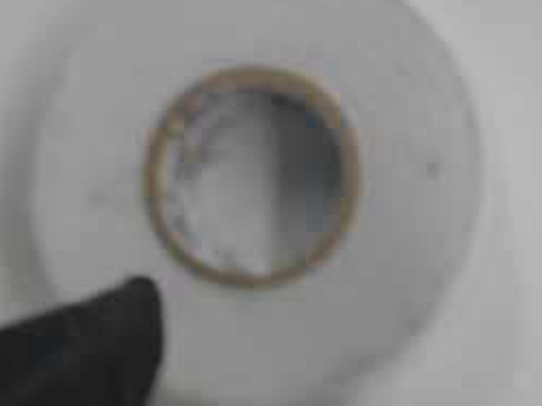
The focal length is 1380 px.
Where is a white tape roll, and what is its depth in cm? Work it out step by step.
Location: (261, 135)
Edge pixels: (99, 22), (424, 326)
Apparent size = √((424 - 99)² + (326 - 22)²) = 445 px
Real size ≈ 7.3 cm
Distance = focal length · real size / apparent size = 1380 · 7.3 / 445 = 22.6 cm
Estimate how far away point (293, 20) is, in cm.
22.0
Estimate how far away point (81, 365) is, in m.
0.141
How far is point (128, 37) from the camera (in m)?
0.226
